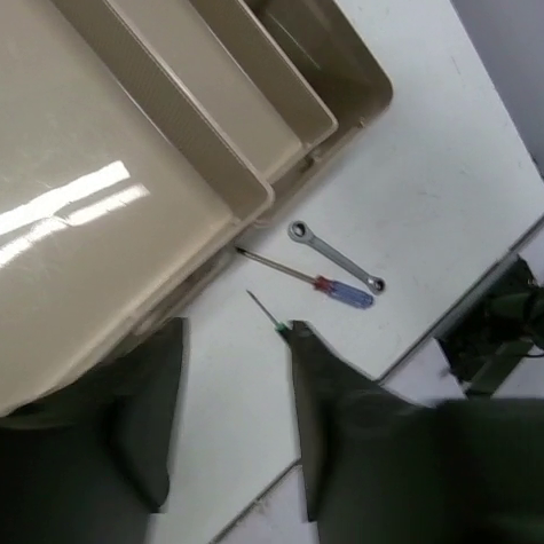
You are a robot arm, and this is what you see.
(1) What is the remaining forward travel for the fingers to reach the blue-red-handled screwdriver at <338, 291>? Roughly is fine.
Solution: 221 mm
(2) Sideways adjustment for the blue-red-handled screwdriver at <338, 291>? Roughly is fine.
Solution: Right 98 mm
